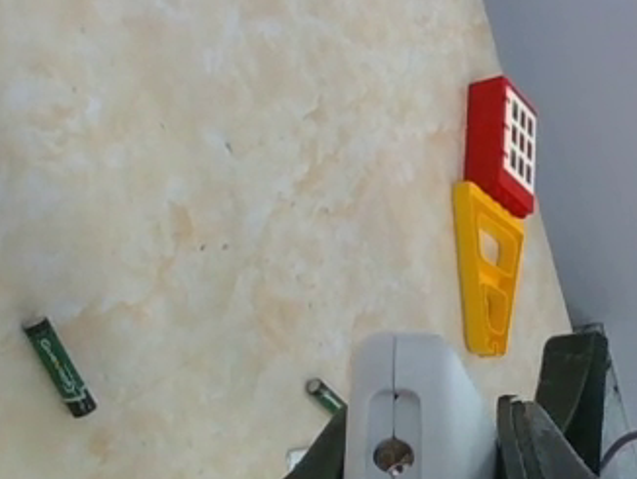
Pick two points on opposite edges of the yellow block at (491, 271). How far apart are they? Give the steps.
Physical span: about 12.5 cm
Endpoints: (486, 196), (498, 354)
Apparent span = sqrt((498 - 486)^2 + (354 - 196)^2) = 158 px
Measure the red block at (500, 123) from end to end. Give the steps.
Physical span: about 10.3 cm
Endpoints: (498, 203), (502, 76)
Apparent span = sqrt((502 - 498)^2 + (203 - 76)^2) = 127 px
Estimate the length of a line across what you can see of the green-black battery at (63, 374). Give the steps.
Physical span: about 4.1 cm
Endpoints: (35, 323), (86, 414)
Apparent span = sqrt((86 - 35)^2 + (414 - 323)^2) = 104 px
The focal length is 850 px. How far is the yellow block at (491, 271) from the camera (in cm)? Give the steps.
Distance from the camera = focal length * physical span / apparent span = 850 * 12.5 / 158 = 67.2 cm
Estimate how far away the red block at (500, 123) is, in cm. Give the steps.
Distance from the camera = focal length * physical span / apparent span = 850 * 10.3 / 127 = 68.9 cm
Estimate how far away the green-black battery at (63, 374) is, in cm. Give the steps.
Distance from the camera = focal length * physical span / apparent span = 850 * 4.1 / 104 = 33.5 cm
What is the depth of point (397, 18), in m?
0.61
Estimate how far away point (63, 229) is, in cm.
35.2
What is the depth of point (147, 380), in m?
0.38
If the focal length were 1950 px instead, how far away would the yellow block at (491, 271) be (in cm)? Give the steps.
Distance from the camera = focal length * physical span / apparent span = 1950 * 12.5 / 158 = 154.3 cm
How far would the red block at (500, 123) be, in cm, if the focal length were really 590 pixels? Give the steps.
Distance from the camera = focal length * physical span / apparent span = 590 * 10.3 / 127 = 47.9 cm
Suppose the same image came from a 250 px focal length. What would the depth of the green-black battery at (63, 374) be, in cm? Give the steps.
Distance from the camera = focal length * physical span / apparent span = 250 * 4.1 / 104 = 9.9 cm
